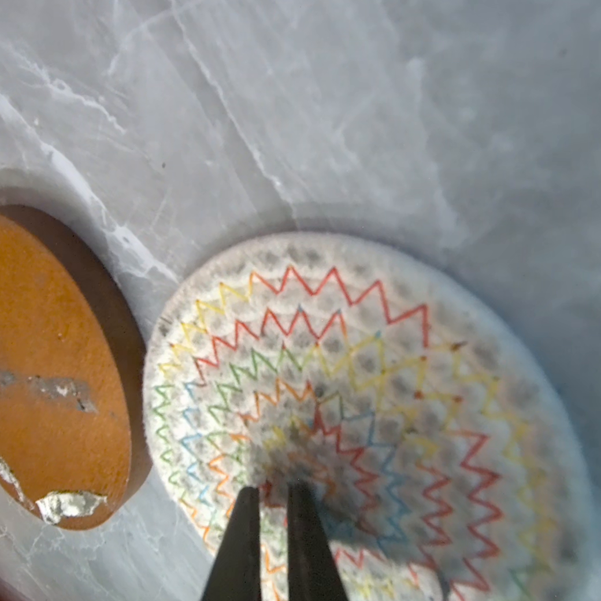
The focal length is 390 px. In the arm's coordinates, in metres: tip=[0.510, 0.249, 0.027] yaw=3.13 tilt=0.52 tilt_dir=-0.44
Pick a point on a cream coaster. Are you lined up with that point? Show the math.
Cream coaster: pixel (369, 339)
Going straight down, the gripper lands at: (293, 478)
Offset right in the image ≈ 0.020 m
Offset up in the image ≈ 0.043 m
Image right, in the arm's axes = (cos(yaw), sin(yaw)) = (cos(3.13), sin(3.13)) = (-1.000, 0.012)
Image up, in the arm's axes = (-sin(yaw), cos(yaw)) = (-0.012, -1.000)
Move = offset right * image right + offset up * image up = 0.020 * (-1.000, 0.012) + 0.043 * (-0.012, -1.000) = (-0.021, -0.043) m
Goal = tip + move = (0.510, 0.249) + (-0.021, -0.043) = (0.489, 0.206) m
Distance to move = sqrt((-0.021)^2 + (-0.043)^2) = 0.048 m
Lined up (within 0.02 m)? 0.048 >= 0.02, so no
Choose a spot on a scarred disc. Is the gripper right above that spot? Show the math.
Scarred disc: pixel (26, 356)
Going straight down, the gripper lands at: (293, 478)
Offset right in the image ≈ -0.089 m
Offset up in the image ≈ 0.020 m
Image right, in the arm's axes = (cos(yaw), sin(yaw)) = (cos(3.13), sin(3.13)) = (-1.000, 0.012)
Image up, in the arm's axes = (-sin(yaw), cos(yaw)) = (-0.012, -1.000)
Move = offset right * image right + offset up * image up = -0.089 * (-1.000, 0.012) + 0.020 * (-0.012, -1.000) = (0.089, -0.021) m
Goal = tip + move = (0.510, 0.249) + (0.089, -0.021) = (0.599, 0.228) m
Distance to move = sqrt(0.089^2 + (-0.021)^2) = 0.091 m
Lined up (within 0.02 m)? 0.091 >= 0.02, so no
